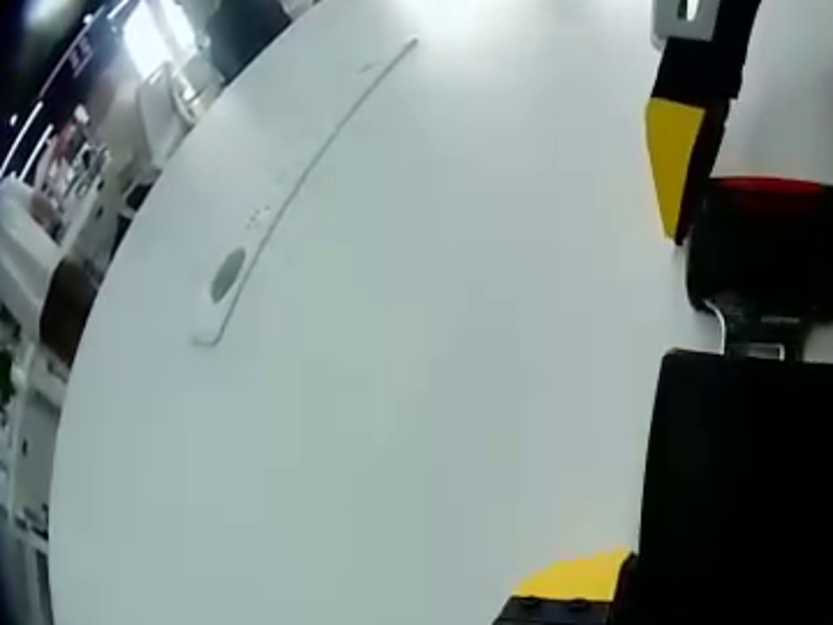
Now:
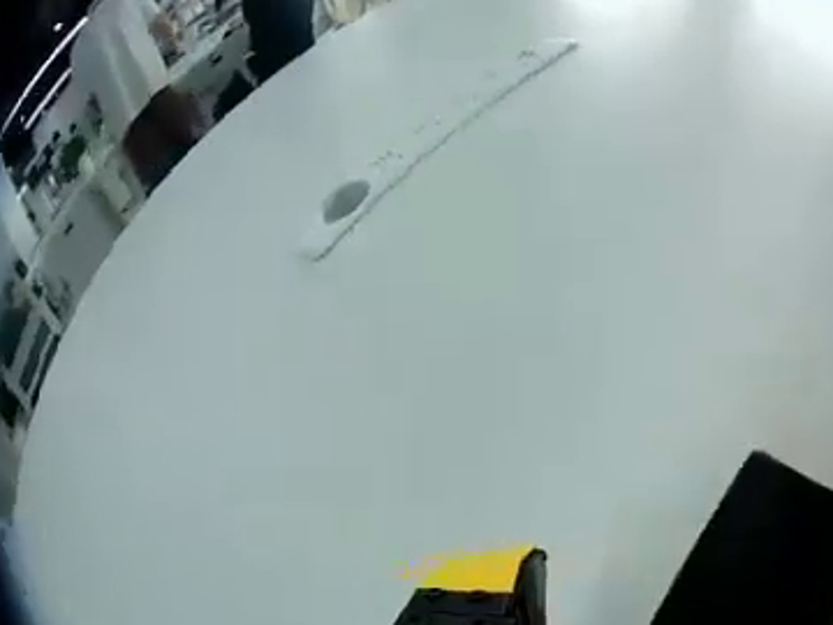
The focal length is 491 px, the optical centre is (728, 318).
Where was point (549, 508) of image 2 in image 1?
[492, 511]
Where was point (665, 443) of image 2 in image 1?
[594, 393]
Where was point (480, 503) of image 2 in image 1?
[422, 531]
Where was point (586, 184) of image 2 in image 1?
[447, 160]
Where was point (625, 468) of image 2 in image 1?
[559, 437]
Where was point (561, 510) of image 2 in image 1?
[505, 509]
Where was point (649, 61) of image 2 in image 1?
[488, 30]
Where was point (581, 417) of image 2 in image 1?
[497, 397]
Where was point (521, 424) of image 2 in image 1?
[438, 428]
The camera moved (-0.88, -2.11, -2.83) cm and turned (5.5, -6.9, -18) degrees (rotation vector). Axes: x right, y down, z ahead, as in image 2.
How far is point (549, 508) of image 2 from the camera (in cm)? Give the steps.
In image 1: (492, 511)
Lens distortion: too large to triangulate
Depth ≈ 16.7 cm
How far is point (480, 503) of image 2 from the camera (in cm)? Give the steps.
In image 1: (422, 531)
Lens distortion: too large to triangulate
Depth ≈ 16.4 cm
